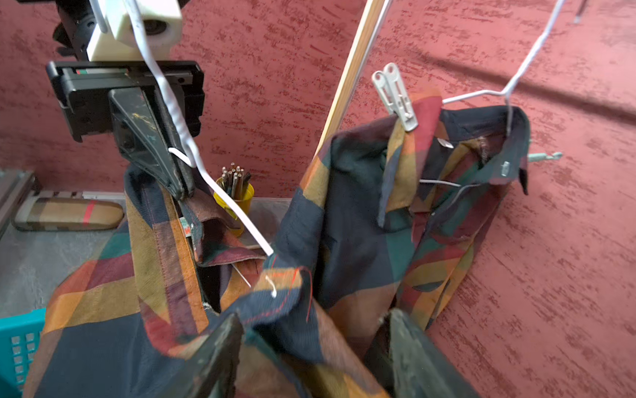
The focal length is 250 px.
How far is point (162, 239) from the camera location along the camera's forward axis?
8.06 inches

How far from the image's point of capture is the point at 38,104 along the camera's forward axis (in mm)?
476

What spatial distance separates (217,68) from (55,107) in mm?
334

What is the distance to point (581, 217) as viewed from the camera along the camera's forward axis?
1.196 ft

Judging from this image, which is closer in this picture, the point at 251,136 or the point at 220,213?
the point at 220,213

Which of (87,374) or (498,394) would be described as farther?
(498,394)

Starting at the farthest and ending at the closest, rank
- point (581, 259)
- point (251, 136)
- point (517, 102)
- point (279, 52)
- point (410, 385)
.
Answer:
point (251, 136) → point (279, 52) → point (517, 102) → point (581, 259) → point (410, 385)

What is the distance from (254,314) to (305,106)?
2.323 ft

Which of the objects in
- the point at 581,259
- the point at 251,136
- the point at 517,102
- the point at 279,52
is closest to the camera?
the point at 581,259

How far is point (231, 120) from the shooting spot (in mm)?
673

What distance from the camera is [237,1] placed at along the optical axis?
526 mm

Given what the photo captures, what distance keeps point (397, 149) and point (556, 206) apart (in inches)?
13.56

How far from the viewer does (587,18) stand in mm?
358

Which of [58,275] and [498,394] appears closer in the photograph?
[58,275]

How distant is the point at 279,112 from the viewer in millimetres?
724

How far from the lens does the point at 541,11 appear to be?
0.399 meters

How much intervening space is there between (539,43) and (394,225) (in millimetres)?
221

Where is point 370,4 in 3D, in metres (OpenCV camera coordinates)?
(0.089, -0.310, 0.414)

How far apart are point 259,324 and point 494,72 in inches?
21.88

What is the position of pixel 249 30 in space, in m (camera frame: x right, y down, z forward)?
(-0.164, -0.374, 0.568)

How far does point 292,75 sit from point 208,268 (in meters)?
0.601

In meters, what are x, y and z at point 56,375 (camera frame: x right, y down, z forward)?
(-0.194, 0.122, 0.185)

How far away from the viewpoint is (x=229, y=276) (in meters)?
0.208
